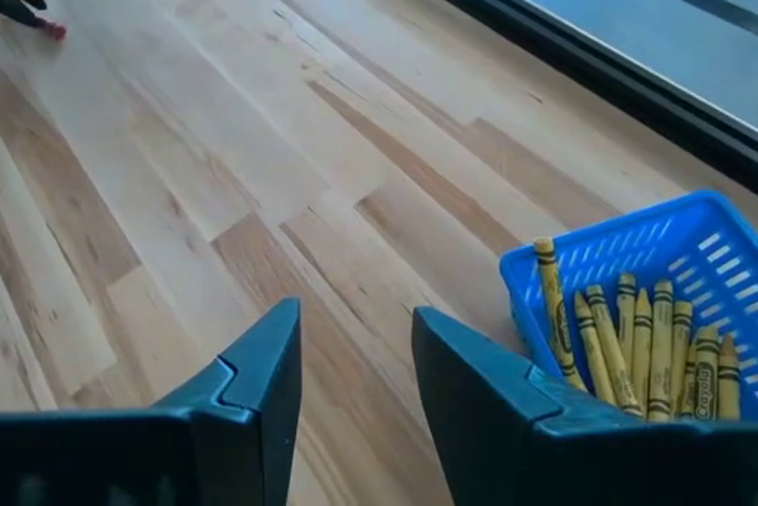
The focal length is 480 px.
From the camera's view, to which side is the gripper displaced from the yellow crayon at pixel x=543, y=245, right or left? Left.
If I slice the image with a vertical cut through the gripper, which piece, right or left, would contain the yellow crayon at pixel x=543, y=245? Right.
